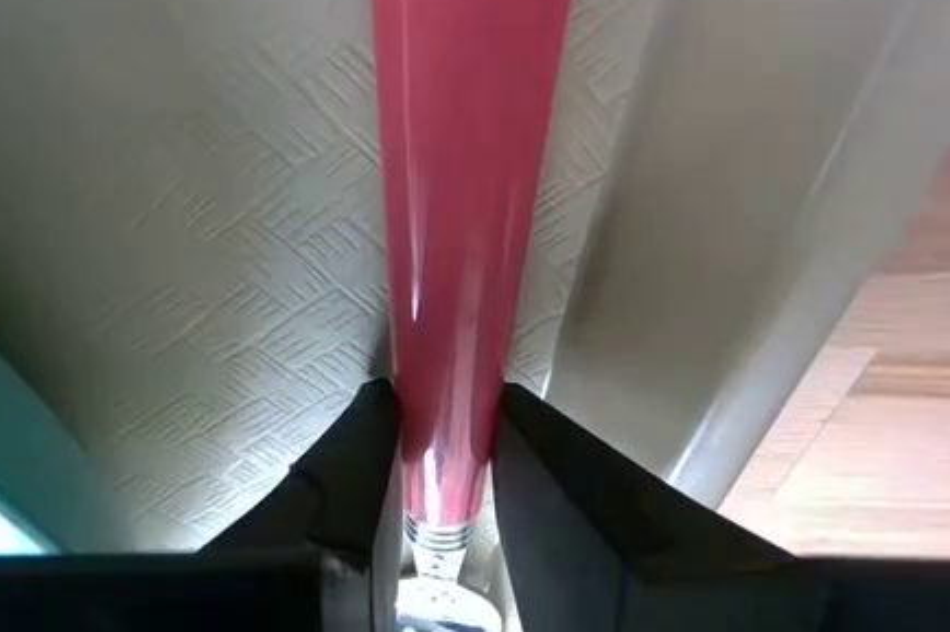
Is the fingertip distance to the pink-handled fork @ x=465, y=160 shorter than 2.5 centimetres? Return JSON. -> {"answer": false}
